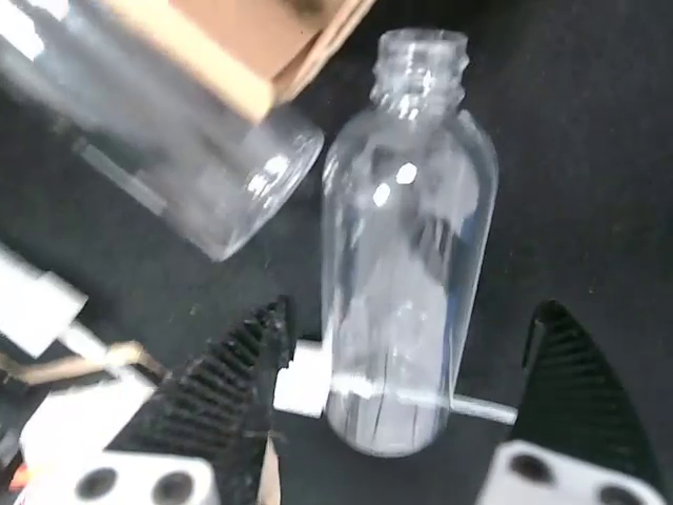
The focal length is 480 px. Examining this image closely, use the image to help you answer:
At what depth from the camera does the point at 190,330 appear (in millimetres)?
180

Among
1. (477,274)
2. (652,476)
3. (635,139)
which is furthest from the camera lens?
(477,274)

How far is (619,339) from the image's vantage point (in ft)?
0.537

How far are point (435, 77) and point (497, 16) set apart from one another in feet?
0.065

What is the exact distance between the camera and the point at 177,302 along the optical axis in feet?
0.564

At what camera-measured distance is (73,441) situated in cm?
21.4

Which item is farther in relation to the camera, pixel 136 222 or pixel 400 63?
pixel 136 222

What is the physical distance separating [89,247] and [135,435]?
9.6 centimetres

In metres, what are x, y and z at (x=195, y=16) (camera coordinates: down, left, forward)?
(-0.036, 0.021, 0.075)

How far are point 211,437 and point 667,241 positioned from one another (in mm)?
135

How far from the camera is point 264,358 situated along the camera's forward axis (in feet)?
0.358

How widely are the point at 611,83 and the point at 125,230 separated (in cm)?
14.5

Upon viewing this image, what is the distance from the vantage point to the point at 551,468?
0.072 metres

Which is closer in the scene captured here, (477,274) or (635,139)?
(635,139)

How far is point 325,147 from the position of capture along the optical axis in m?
0.136

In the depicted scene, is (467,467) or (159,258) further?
(467,467)

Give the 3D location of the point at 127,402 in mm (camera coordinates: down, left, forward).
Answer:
(66, 86, 203)

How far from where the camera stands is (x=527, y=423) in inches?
3.23

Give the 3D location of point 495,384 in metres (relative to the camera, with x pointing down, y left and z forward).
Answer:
(0.052, -0.063, 0.182)

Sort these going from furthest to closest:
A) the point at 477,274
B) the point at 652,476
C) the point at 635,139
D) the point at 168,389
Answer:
1. the point at 477,274
2. the point at 635,139
3. the point at 168,389
4. the point at 652,476

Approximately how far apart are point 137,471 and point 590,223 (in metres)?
0.130

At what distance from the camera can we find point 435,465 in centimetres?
21.3
